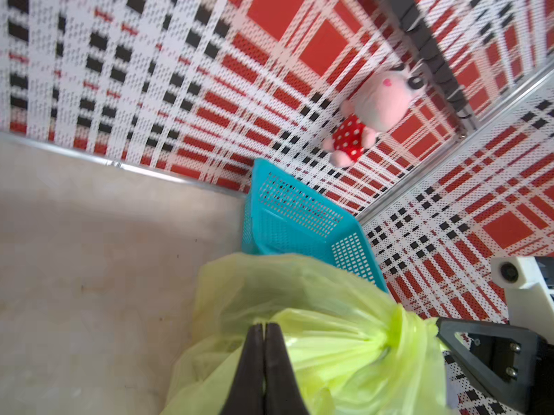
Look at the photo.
Question: Compute the depth of the spot at (260, 210) in camera coordinates. I need it in millimetres. Leave out the unit.
Answer: 592

Question: Compute the depth of the spot at (346, 69) in camera coordinates. I need it in millimetres. Leave out the unit.
Answer: 466

Question: Compute the depth of the spot at (289, 147) in camera coordinates. I need it in millimetres. Leave out the unit.
Answer: 587

